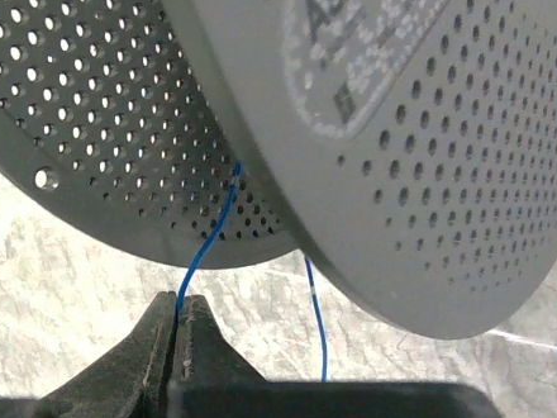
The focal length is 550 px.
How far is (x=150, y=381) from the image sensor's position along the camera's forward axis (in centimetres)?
8.2

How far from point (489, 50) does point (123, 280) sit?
0.875ft

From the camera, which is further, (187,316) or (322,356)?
(322,356)

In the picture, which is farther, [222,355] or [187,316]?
[187,316]

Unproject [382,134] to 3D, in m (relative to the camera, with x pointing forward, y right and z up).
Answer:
(0.065, 0.012, 0.008)

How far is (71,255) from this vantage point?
32.0 centimetres

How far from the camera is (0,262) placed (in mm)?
332

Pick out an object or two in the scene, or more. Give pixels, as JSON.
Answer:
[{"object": "cable", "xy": [223, 217]}]

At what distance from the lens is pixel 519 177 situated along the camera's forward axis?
10.3 centimetres

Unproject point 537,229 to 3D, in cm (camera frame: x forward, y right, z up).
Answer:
(11.7, 5.1, -0.4)

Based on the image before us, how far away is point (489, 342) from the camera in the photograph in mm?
272

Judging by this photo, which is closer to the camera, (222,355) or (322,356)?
(222,355)

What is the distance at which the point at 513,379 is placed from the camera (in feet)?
0.89

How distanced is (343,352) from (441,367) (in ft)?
0.15

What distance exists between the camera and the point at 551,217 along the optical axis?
0.12 metres

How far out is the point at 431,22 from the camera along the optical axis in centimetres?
6.9

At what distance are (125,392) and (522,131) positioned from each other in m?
0.08

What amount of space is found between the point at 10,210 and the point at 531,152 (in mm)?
309
